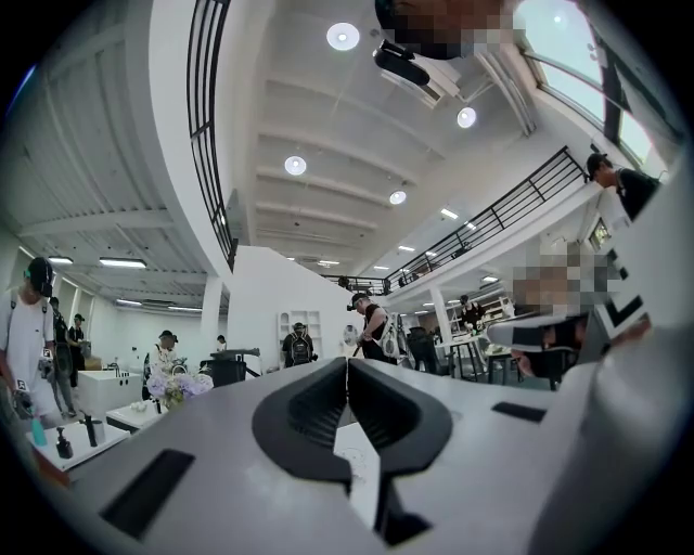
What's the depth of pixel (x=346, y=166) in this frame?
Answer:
525.9cm
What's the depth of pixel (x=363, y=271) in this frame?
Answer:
1041.0cm
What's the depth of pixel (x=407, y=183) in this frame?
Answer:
615.9cm
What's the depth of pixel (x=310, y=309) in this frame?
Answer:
422.9cm
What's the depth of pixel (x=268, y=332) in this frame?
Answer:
361.6cm
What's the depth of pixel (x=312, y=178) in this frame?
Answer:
548.5cm
